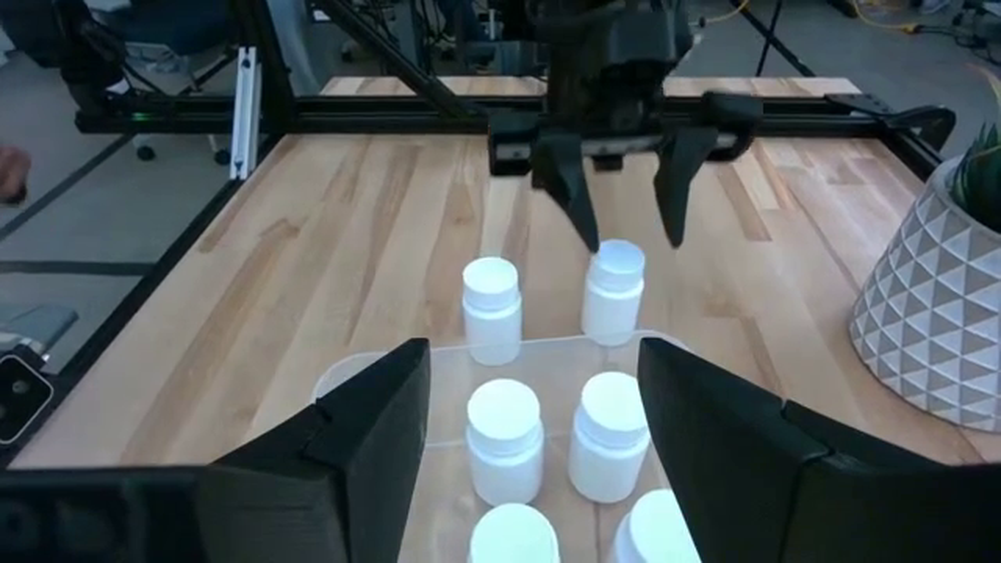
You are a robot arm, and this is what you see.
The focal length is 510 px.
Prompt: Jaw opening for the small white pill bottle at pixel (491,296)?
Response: 3.8 cm.

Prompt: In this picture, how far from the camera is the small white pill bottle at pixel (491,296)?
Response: 32.3 cm.

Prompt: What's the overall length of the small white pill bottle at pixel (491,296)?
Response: 7.8 cm.

